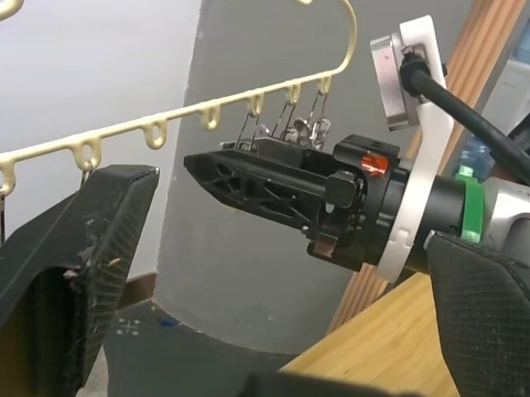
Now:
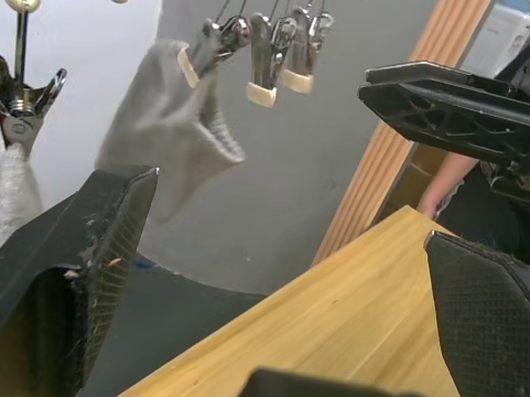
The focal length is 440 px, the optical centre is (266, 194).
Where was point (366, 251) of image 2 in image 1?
[379, 320]
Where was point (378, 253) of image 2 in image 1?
[391, 321]
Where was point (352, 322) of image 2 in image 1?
hidden
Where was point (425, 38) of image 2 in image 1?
hidden
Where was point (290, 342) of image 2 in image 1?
out of view
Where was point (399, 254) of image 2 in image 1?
[412, 322]
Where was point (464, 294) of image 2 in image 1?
on the gripper
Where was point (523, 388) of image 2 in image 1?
on the gripper
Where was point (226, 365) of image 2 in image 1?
out of view
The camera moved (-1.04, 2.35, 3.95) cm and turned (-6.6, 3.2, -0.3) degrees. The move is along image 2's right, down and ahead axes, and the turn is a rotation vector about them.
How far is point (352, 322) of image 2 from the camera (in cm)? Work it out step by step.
Match in image 1: hidden, so can't triangulate
Depth ≈ 40.4 cm
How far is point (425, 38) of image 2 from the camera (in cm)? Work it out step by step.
Match in image 1: hidden, so can't triangulate
Depth ≈ 76.1 cm
